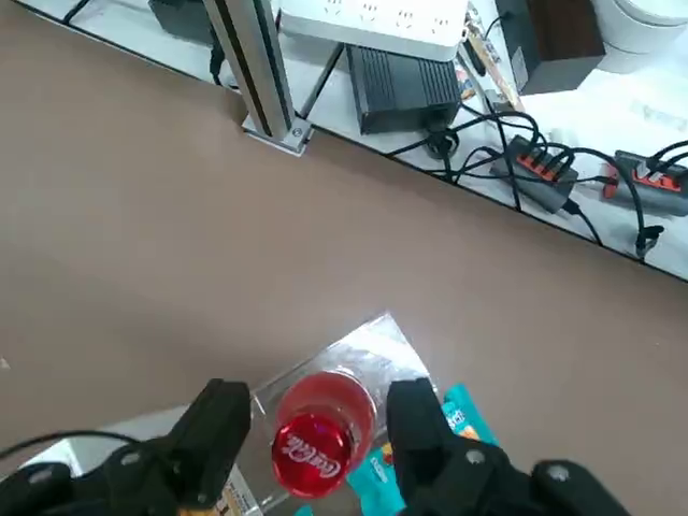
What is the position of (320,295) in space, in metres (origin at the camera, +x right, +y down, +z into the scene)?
(-0.031, 0.038, 0.485)

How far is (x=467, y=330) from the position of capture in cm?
47.6

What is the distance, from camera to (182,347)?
0.472 metres

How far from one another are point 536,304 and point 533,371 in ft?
0.250

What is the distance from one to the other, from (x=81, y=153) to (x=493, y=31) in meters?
0.573

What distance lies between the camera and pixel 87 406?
1.502 ft

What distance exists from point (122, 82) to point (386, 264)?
42.7 cm

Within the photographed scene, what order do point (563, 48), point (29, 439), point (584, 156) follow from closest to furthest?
point (29, 439), point (563, 48), point (584, 156)

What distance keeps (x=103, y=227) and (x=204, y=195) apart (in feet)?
0.420

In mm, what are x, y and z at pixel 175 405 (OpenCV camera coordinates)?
(-191, 159, 459)

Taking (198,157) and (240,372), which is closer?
(240,372)

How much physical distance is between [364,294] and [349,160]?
0.558 feet

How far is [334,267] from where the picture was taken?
49.3 centimetres

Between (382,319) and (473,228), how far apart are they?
0.754ft

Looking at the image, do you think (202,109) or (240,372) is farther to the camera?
(202,109)

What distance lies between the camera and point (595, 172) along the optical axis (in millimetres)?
520

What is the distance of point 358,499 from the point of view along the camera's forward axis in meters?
0.410

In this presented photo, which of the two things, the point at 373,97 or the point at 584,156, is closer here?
the point at 373,97

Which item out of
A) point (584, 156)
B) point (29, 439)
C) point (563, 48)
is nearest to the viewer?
point (29, 439)

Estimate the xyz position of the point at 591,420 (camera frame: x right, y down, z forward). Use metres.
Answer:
(0.269, 0.175, 0.454)

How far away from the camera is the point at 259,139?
53.0 centimetres

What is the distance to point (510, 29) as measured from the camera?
21.51 inches

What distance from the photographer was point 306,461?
13.6 centimetres
